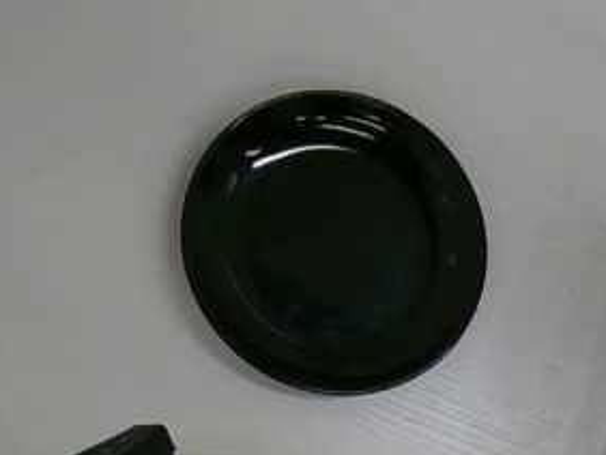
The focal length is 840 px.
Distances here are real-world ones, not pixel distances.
- Next, the distance between point (293, 211) and point (351, 393). Roughly is fine.
- 9 centimeters
- What's the straight distance from point (41, 256) over to point (282, 166)? Roughly is fine.
- 12 centimeters
- How far back from the lens is point (359, 406)? Roughly is fine.
- 41 centimeters
- What's the camera depth reading for point (319, 9)? Roughly is fine.
- 46 centimeters
- Find the distance between point (293, 211) and the camera. Roughly is fine.
- 42 centimeters
- How far is point (254, 198) from where the picture was taken? Roughly is fine.
- 42 centimeters
- Give the depth of point (41, 256) relative to the camera. Roughly is fine.
- 40 centimeters
